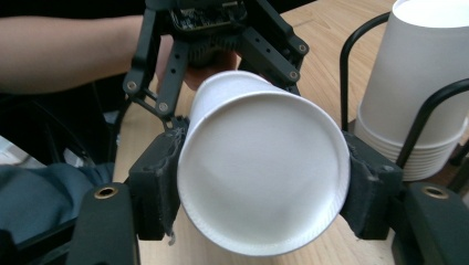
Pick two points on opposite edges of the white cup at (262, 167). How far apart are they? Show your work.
Actual size ≈ 5.4 cm
Edges: (183, 148), (346, 188)
Apparent size = sqrt((346 - 183)^2 + (188 - 148)^2) = 168 px
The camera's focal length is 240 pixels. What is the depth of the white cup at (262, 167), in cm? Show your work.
Distance = focal length * actual size / apparent size = 240 * 5.4 / 168 = 7.7 cm
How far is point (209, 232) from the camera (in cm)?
7.8
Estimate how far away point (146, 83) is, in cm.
15.2
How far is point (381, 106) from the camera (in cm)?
18.1
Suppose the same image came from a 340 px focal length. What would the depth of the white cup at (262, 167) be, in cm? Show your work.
Distance = focal length * actual size / apparent size = 340 * 5.4 / 168 = 10.9 cm
